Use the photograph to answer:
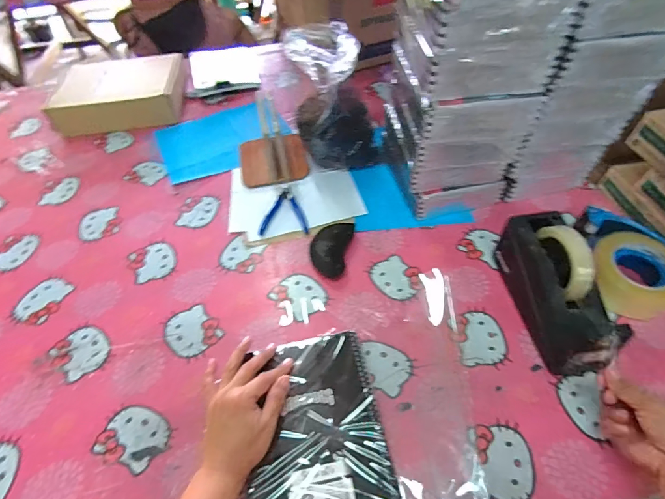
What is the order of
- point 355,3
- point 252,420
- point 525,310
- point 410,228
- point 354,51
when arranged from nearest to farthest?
point 252,420, point 525,310, point 354,51, point 410,228, point 355,3

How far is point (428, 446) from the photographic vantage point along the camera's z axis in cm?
45.0

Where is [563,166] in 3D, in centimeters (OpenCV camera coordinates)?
(38.9, -14.0, 63.6)

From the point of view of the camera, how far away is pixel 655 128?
137.2 centimetres

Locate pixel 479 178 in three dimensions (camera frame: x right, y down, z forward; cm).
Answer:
(24.1, -11.7, 62.1)

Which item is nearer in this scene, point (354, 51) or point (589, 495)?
point (589, 495)

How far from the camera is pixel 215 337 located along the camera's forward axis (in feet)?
1.803

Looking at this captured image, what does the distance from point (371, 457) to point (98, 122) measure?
921mm

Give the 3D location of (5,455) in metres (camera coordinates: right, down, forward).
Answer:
(-0.404, 0.254, 0.465)

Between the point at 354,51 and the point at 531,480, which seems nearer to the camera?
the point at 531,480

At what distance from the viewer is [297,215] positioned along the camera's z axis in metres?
0.674

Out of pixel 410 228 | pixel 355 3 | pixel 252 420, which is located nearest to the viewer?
pixel 252 420

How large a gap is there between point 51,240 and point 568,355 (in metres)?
0.835

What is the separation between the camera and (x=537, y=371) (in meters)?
0.491

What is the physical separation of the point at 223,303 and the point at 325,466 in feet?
0.946

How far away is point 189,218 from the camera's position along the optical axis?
0.691 m

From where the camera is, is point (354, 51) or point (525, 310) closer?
point (525, 310)

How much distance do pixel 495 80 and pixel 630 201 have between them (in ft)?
4.771

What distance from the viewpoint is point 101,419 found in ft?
1.589

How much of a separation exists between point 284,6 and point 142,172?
566 mm

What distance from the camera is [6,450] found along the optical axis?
0.469m

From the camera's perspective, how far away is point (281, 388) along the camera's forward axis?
0.418 metres

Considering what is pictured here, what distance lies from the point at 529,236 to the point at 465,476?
1.039 ft
